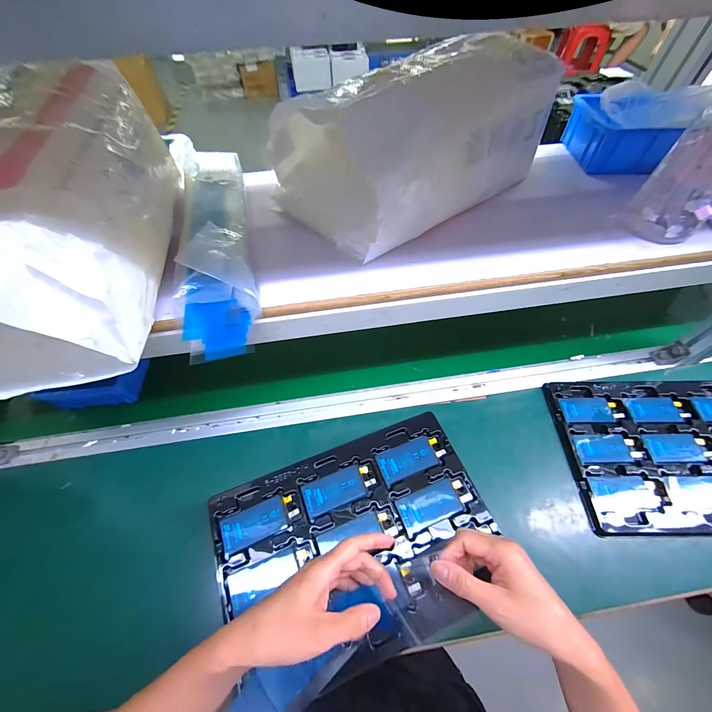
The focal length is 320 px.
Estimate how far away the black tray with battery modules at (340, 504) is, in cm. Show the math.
Edges: (210, 529), (499, 529)
Physical size ≈ 35.9 cm
Size in the image = 499 − 210 = 289 px
Distance = focal length × physical size / size in the image = 320 × 35.9 / 289 = 39.8 cm
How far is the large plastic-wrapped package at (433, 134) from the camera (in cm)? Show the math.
Edges: (274, 195), (558, 87)
Physical size ≈ 39.7 cm
Size in the image = √((558 − 274)² + (195 − 87)²) = 304 px
Distance = focal length × physical size / size in the image = 320 × 39.7 / 304 = 41.8 cm
